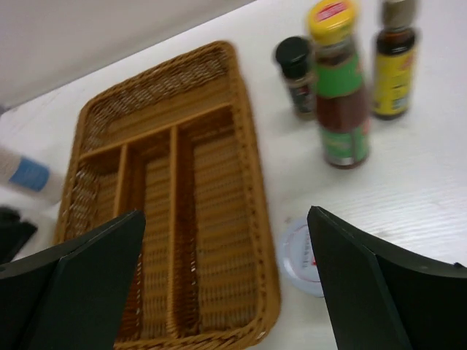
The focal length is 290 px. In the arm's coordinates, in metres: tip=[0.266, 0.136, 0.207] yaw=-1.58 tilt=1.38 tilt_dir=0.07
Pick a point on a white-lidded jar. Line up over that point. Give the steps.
White-lidded jar: at (300, 256)
Spot straight below the gripper: (280, 256)
Offset right in the picture ≈ 0.017 m
Offset up in the picture ≈ -0.003 m
Picture right, in the arm's axes = (cos(yaw), sin(yaw)) = (cos(-1.58), sin(-1.58)) = (-0.009, -1.000)
Picture up, in the arm's axes = (-sin(yaw), cos(yaw)) = (1.000, -0.009)
Move = offset right × picture right + offset up × picture up = 0.017 × (-0.009, -1.000) + (-0.003) × (1.000, -0.009) = (-0.003, -0.017) m
New position = tip + move = (0.266, 0.136) + (-0.003, -0.017) = (0.263, 0.119) m
Distance to move = √((-0.003)² + (-0.017)²) = 0.017 m
Lined up before moving (within 0.02 m)? 0.017 < 0.02, so yes
